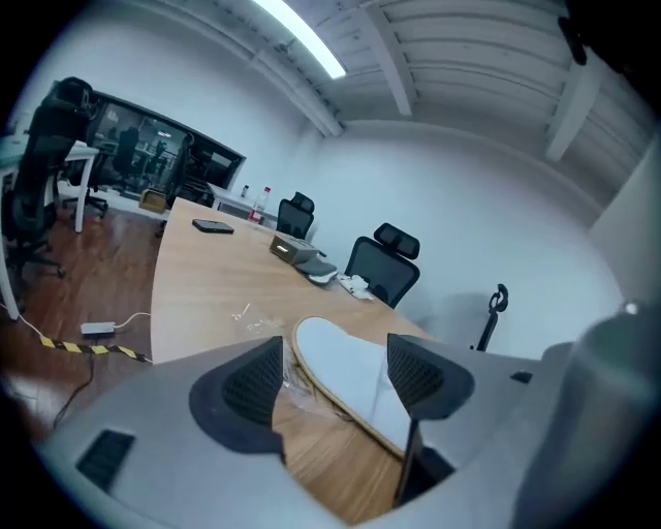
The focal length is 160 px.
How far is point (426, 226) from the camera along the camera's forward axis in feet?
4.528

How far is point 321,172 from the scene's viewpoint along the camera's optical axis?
2.238 m

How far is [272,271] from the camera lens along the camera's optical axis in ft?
1.455

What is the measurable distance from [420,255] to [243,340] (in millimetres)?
1555

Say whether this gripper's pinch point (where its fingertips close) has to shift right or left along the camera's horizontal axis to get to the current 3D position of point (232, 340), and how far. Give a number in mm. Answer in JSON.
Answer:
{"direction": "left", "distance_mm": 141}

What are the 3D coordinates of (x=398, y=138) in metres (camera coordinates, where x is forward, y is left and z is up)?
(1.603, -0.837, 1.576)

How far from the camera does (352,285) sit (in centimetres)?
64.1

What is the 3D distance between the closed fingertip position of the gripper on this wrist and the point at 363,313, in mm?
422

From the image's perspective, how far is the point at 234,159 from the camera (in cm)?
207.9

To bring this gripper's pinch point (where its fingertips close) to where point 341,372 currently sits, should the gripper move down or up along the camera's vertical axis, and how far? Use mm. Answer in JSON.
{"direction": "down", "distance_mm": 96}

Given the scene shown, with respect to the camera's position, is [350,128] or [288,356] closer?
[288,356]

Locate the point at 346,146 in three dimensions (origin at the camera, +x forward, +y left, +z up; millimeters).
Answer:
(2052, -211, 1766)

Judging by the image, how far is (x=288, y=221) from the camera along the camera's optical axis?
1.726 metres

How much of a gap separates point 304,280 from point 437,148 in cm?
202.3

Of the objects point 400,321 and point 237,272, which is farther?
point 400,321

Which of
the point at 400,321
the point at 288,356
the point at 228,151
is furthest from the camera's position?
the point at 228,151

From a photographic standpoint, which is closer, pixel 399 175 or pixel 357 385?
pixel 357 385

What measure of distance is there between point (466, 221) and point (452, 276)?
0.531 metres

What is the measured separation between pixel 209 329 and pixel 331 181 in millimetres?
2324

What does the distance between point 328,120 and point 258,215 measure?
7.655ft

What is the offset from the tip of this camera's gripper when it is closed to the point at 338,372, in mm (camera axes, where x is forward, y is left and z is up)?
(75, 0, -96)

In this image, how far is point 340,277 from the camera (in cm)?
68.1

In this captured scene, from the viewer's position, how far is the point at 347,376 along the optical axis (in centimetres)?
18.1

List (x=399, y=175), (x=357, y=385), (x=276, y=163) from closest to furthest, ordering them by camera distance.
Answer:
(x=357, y=385) → (x=399, y=175) → (x=276, y=163)

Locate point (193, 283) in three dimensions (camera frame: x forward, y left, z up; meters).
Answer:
(0.215, 0.239, -0.037)

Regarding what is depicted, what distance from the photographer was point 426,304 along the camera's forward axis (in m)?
1.304

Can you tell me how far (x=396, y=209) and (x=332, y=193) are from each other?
3.078ft
